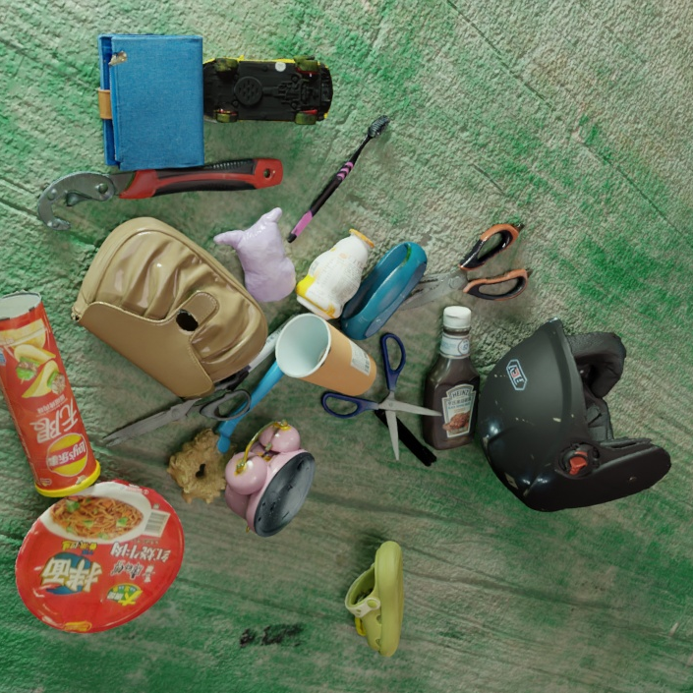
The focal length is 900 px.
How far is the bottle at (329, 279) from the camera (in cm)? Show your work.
Edge pixels: (363, 234), (310, 311)
True size across the line of sight ≈ 11.2 cm
Apparent size = √((363 − 310)² + (311 − 234)²) = 93 px
Distance from the camera = focal length × true size / apparent size = 900 × 11.2 / 93 = 108.4 cm
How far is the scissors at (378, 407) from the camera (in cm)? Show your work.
Edge pixels: (384, 333), (430, 465)
True size across the line of sight ≈ 18.3 cm
Apparent size = √((430 − 384)² + (465 − 333)²) = 140 px
Distance from the camera = focal length × true size / apparent size = 900 × 18.3 / 140 = 117.6 cm
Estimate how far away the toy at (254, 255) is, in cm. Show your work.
Edge pixels: (248, 227), (282, 299)
True size across the line of sight ≈ 9.2 cm
Apparent size = √((282 − 248)² + (299 − 227)²) = 80 px
Distance from the camera = focal length × true size / apparent size = 900 × 9.2 / 80 = 103.5 cm
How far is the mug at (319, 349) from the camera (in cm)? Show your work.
Edge pixels: (281, 330), (367, 391)
True size across the line of sight ≈ 12.8 cm
Apparent size = √((367 − 281)² + (391 − 330)²) = 105 px
Distance from the camera = focal length × true size / apparent size = 900 × 12.8 / 105 = 109.7 cm
